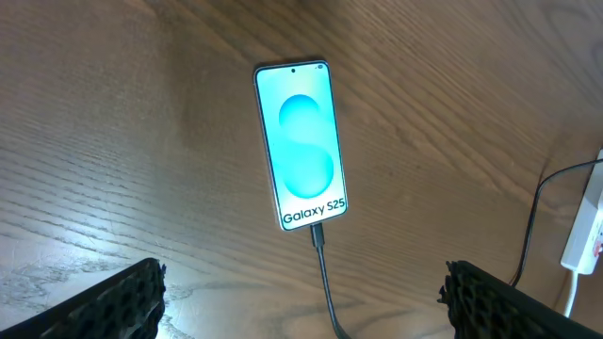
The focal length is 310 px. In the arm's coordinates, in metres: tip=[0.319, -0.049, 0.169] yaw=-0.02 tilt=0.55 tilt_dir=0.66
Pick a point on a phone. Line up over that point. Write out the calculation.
Phone: pixel (296, 104)
Where the gripper would land: (211, 185)
Error right in the picture ≈ 0.072 m
Error up in the picture ≈ 0.068 m
Picture right, in the arm's axes = (cos(yaw), sin(yaw)) = (cos(-0.02), sin(-0.02)) = (1.000, -0.020)
Picture up, in the arm's axes = (-sin(yaw), cos(yaw)) = (0.020, 1.000)
Move = error right × picture right + error up × picture up = 0.072 × (1.000, -0.020) + 0.068 × (0.020, 1.000) = (0.073, 0.067) m
New position = tip + move = (0.319, -0.049) + (0.073, 0.067) = (0.392, 0.018) m
Length of the move = √(0.073² + 0.067²) = 0.099 m
Lined up before the move (within 0.02 m)? 0.099 ≥ 0.02, so no
